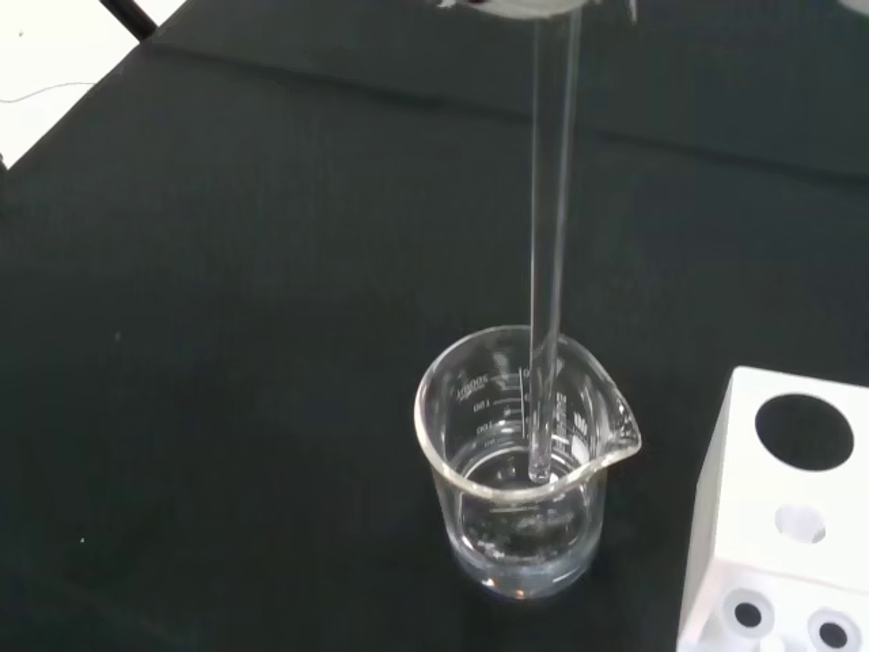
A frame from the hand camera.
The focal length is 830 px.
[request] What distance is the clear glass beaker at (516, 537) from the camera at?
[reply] 28.9 cm
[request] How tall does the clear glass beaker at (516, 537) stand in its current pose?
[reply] 9.5 cm
